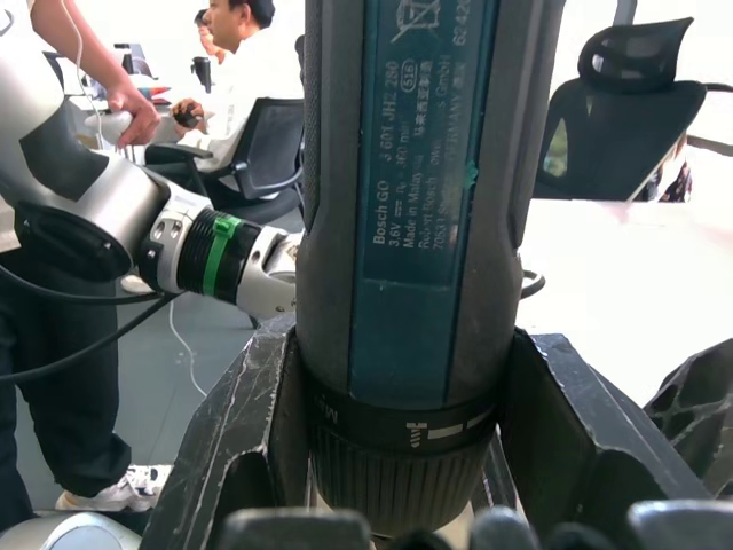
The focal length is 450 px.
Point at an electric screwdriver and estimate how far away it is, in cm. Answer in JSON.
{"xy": [428, 92], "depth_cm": 5.7}
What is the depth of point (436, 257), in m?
0.063
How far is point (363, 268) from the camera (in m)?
0.064
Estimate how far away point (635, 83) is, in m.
1.043
